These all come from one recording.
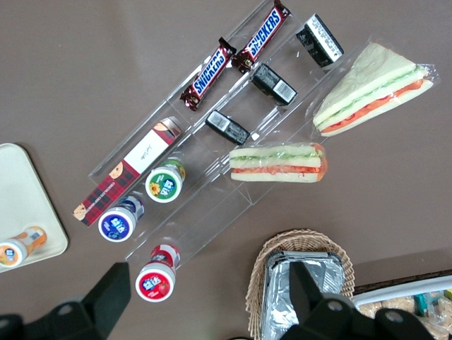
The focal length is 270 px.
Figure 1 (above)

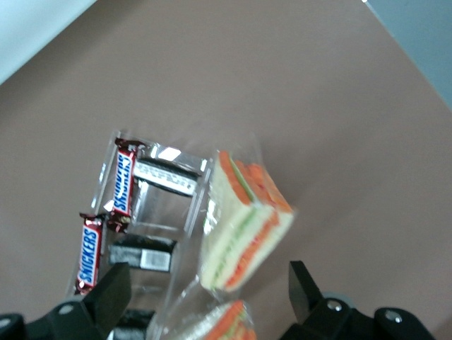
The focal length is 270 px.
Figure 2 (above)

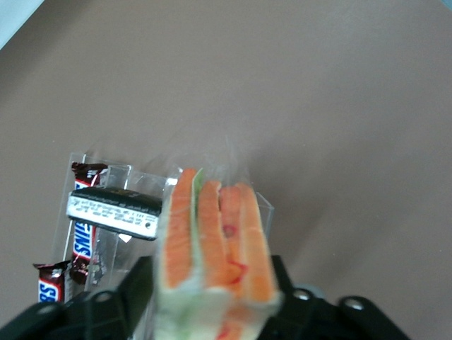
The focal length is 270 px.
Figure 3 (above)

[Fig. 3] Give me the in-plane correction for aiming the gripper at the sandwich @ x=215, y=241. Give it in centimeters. Right by 0.4 cm, then up by 2.3 cm.
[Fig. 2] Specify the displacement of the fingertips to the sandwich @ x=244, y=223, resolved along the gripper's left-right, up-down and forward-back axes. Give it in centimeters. Right by 2.1 cm, then up by 0.4 cm, then forward by 6.1 cm.
